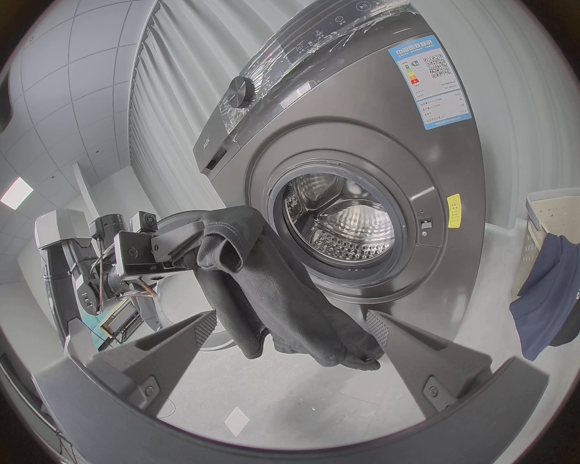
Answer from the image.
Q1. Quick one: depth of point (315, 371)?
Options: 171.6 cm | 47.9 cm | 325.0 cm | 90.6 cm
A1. 47.9 cm

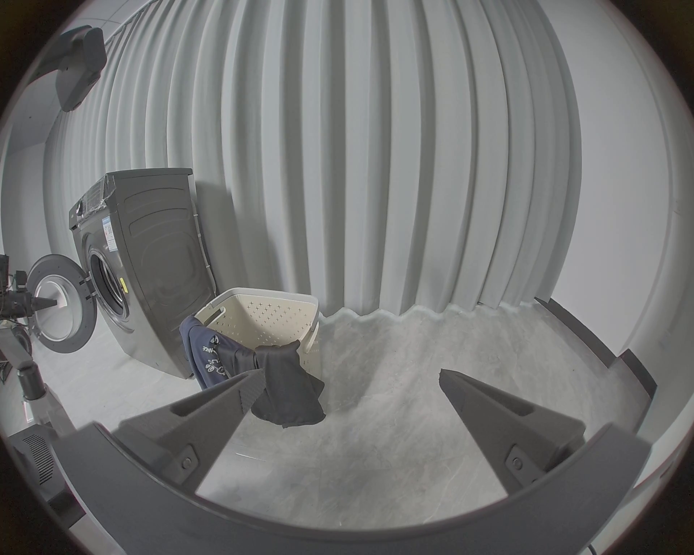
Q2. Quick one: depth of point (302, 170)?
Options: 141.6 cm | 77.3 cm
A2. 77.3 cm

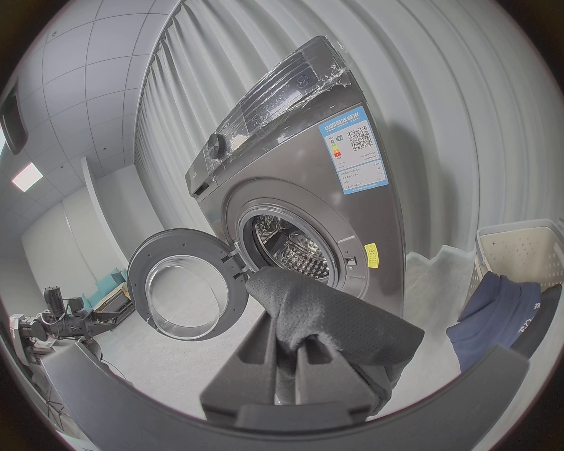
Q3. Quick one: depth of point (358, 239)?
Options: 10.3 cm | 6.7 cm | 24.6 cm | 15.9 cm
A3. 24.6 cm

